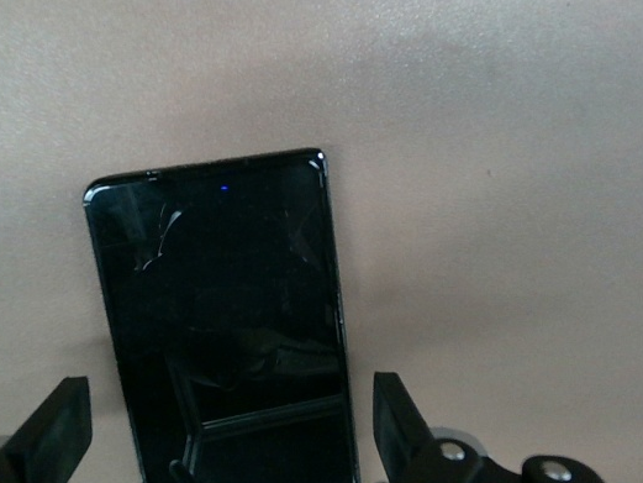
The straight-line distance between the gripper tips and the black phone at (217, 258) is 5.1 cm.
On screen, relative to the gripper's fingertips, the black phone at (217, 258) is higher.
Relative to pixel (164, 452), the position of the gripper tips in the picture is higher.
